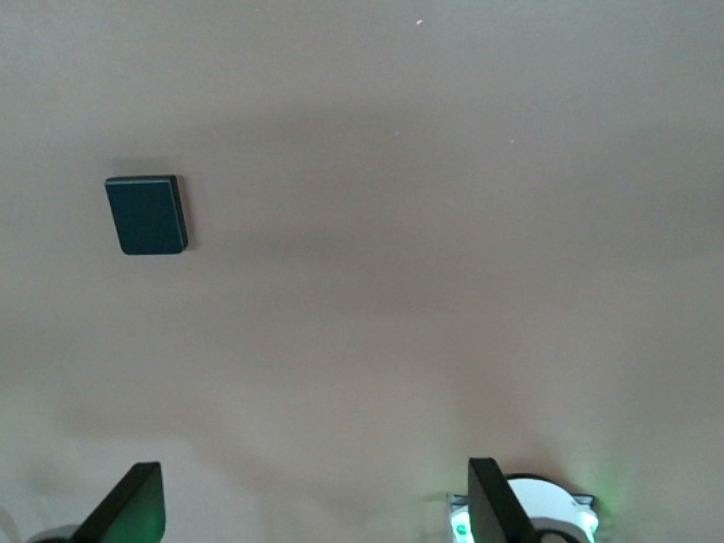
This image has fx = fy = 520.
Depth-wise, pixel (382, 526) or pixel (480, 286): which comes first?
pixel (480, 286)
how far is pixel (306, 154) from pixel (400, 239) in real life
12.9 cm
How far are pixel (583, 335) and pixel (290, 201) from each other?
35.2 cm
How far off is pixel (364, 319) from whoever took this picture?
58.8 cm
